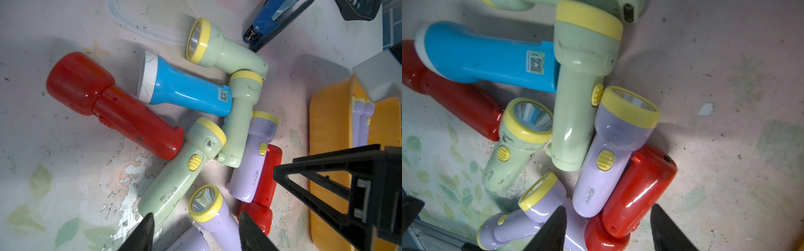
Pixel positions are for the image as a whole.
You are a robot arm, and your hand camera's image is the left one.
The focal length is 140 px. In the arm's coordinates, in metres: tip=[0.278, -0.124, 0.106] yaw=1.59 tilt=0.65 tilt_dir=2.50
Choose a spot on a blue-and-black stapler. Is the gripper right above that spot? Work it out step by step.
Blue-and-black stapler: pixel (271, 21)
Going straight down, the gripper lands at: (173, 187)
Gap right in the image ≈ 0.159 m
Gap up in the image ≈ 0.219 m
Image right, in the arm's axes = (cos(yaw), sin(yaw)) = (cos(1.59), sin(1.59)) = (-0.019, 1.000)
Image up, in the arm's axes = (-sin(yaw), cos(yaw)) = (-1.000, -0.019)
Move = gap right · image right + gap up · image up = 0.159 · (-0.019, 1.000) + 0.219 · (-1.000, -0.019) = (-0.222, 0.155) m
Target = tip + move = (0.278, -0.124) + (-0.222, 0.155) = (0.056, 0.031) m
Distance to move = √((-0.222)² + 0.155²) = 0.271 m
Lined up (within 0.02 m)? 0.271 ≥ 0.02, so no
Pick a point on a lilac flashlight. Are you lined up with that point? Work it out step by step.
Lilac flashlight: pixel (208, 208)
Going straight down, the gripper lands at: (173, 187)
Gap right in the image ≈ 0.040 m
Gap up in the image ≈ -0.027 m
Image right, in the arm's axes = (cos(yaw), sin(yaw)) = (cos(1.59), sin(1.59)) = (-0.019, 1.000)
Image up, in the arm's axes = (-sin(yaw), cos(yaw)) = (-1.000, -0.019)
Move = gap right · image right + gap up · image up = 0.040 · (-0.019, 1.000) + (-0.027) · (-1.000, -0.019) = (0.026, 0.041) m
Target = tip + move = (0.278, -0.124) + (0.026, 0.041) = (0.304, -0.083) m
Distance to move = √(0.026² + 0.041²) = 0.049 m
Lined up (within 0.02 m)? 0.049 ≥ 0.02, so no
